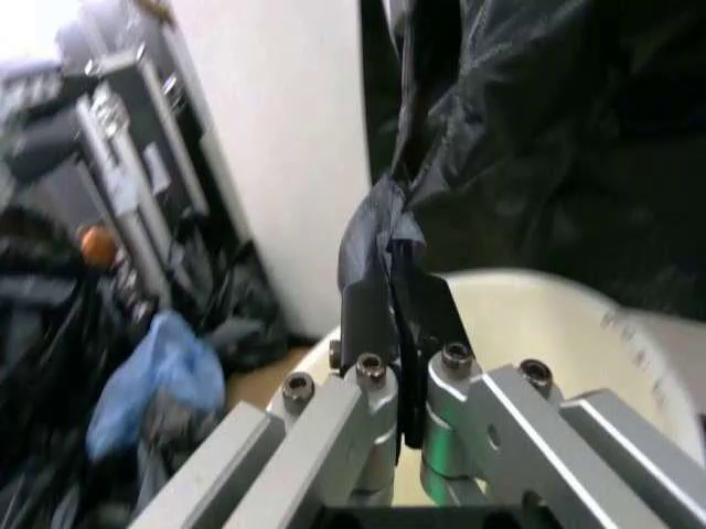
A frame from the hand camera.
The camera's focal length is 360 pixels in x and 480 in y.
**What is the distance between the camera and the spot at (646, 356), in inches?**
8.8 inches

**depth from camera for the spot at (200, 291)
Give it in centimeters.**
91.3 centimeters

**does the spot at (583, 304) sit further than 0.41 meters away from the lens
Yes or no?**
no

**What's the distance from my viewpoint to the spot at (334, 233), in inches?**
27.8 inches

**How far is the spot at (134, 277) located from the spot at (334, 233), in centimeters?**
51.9 centimeters

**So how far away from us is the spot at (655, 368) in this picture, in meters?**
0.217 meters

